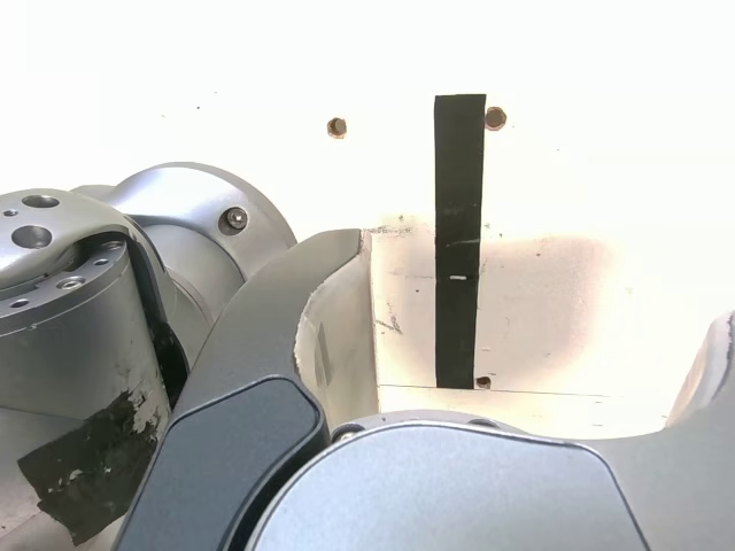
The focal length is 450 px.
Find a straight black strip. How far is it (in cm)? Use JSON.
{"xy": [458, 240], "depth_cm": 18.3}
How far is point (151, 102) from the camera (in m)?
0.180
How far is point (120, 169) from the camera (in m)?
0.196
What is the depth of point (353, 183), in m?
0.180
